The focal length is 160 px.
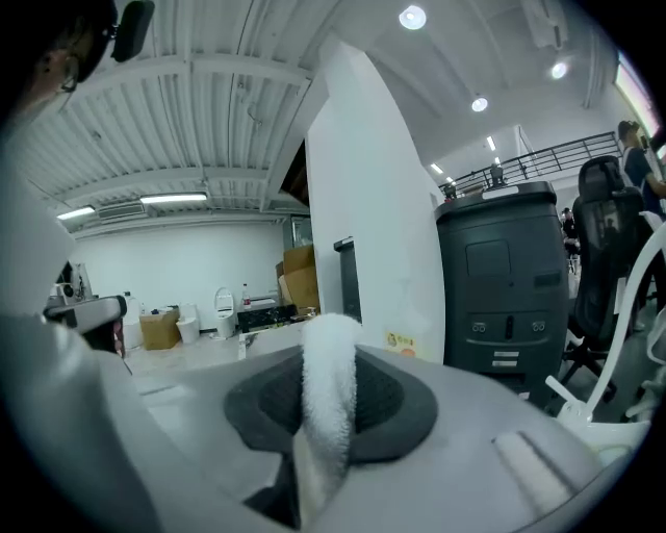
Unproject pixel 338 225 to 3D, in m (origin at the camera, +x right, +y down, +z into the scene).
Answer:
(0.068, -0.397, 1.490)

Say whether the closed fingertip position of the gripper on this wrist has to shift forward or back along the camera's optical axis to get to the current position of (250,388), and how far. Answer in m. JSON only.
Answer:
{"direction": "back", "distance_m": 0.051}

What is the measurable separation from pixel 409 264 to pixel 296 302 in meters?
1.28

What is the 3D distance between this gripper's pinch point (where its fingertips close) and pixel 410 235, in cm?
42.0

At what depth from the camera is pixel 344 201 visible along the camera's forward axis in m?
1.57

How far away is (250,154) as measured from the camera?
1.92 metres

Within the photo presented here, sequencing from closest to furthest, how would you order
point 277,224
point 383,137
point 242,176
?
point 383,137
point 242,176
point 277,224

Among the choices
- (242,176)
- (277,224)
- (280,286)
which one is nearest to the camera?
(280,286)

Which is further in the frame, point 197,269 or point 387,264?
point 197,269

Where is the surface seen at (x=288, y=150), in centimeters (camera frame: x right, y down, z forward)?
(-55.0, -148.9, 171.3)

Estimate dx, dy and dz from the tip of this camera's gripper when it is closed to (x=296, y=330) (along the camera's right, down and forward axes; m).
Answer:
(-0.227, 0.369, 0.872)

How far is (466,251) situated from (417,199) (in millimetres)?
270

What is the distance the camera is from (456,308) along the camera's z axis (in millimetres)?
509

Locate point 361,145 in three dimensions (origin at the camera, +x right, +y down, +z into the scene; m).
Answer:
(0.109, -0.444, 0.487)

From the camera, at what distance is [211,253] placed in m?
3.25

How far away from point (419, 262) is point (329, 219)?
1.13 m

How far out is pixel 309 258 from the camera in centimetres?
155.2

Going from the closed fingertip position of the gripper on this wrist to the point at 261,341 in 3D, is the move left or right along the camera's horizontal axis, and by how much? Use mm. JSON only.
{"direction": "left", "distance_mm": 425}

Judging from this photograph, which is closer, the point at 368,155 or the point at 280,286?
the point at 368,155

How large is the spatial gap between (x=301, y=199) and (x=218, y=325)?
3.17 metres

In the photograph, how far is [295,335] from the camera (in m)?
0.97

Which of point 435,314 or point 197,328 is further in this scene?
point 197,328

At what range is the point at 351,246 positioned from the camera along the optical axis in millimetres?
1089

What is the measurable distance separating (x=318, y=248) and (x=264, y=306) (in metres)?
0.78

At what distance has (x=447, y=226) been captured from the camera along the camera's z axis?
0.52 m

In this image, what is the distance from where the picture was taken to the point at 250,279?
367.6cm

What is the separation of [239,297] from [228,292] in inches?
12.04
